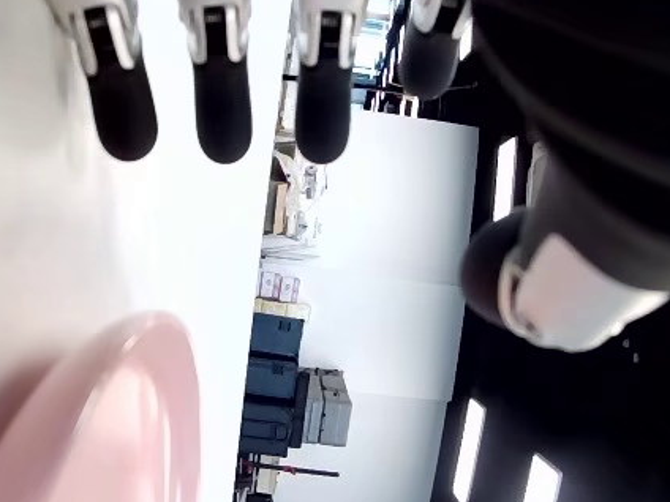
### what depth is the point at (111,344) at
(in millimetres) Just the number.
109

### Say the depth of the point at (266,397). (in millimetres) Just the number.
4245

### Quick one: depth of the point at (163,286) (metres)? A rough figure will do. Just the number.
0.24

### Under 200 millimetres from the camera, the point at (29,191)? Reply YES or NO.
YES

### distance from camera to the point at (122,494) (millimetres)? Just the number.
178

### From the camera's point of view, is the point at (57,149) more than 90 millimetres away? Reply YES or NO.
YES

